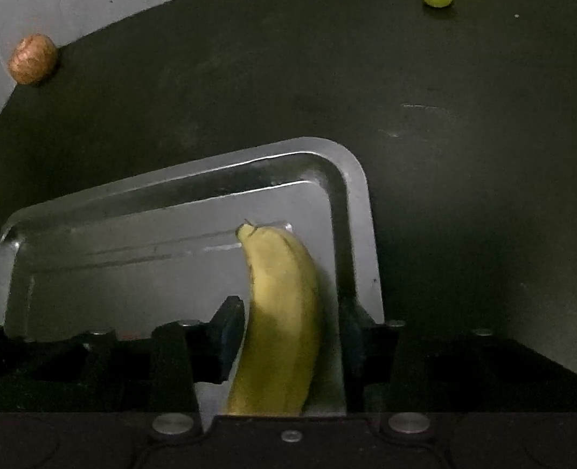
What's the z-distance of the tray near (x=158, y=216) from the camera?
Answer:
The tray near (x=158, y=216) sits about 9.9 in away.
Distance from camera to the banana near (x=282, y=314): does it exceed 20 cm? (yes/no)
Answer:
No
